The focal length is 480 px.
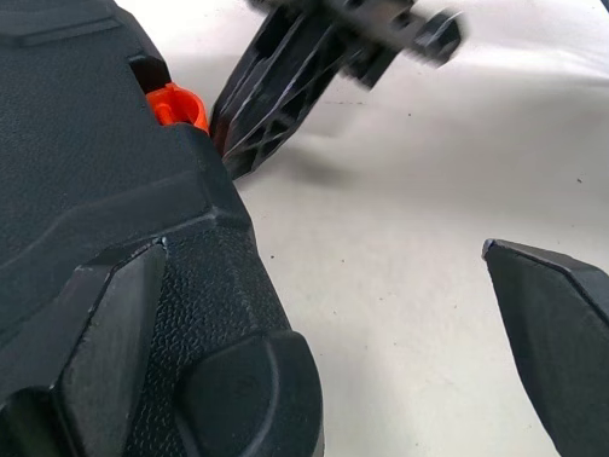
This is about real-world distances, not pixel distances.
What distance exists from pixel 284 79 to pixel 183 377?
112mm

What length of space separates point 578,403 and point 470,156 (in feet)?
0.535

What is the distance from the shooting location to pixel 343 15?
15.4 centimetres

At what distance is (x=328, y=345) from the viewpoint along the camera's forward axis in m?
0.158

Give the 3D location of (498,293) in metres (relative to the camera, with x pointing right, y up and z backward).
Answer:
(0.040, -0.013, -0.099)

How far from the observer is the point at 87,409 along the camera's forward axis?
0.212ft

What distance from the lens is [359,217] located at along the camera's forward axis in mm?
193

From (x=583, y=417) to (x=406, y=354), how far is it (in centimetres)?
8.5

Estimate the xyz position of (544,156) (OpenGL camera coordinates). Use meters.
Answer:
(0.112, 0.034, -0.227)

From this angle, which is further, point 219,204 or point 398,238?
point 398,238

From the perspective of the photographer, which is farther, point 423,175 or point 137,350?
point 423,175

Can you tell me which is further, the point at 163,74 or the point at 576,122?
the point at 576,122

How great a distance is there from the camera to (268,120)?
169mm

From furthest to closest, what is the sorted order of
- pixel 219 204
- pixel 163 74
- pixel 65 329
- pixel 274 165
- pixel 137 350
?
pixel 274 165 → pixel 163 74 → pixel 219 204 → pixel 137 350 → pixel 65 329

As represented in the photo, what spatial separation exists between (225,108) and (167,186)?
76 mm

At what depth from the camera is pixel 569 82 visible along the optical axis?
26.9cm

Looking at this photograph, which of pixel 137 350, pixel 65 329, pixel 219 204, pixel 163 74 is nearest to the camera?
pixel 65 329

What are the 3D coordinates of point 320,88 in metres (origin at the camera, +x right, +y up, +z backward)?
(0.006, 0.050, -0.172)

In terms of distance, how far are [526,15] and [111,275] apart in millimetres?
331

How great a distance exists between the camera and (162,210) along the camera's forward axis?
0.376 feet

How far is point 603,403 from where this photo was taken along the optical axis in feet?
0.225

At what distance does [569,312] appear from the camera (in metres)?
0.076

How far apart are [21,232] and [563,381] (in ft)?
0.373
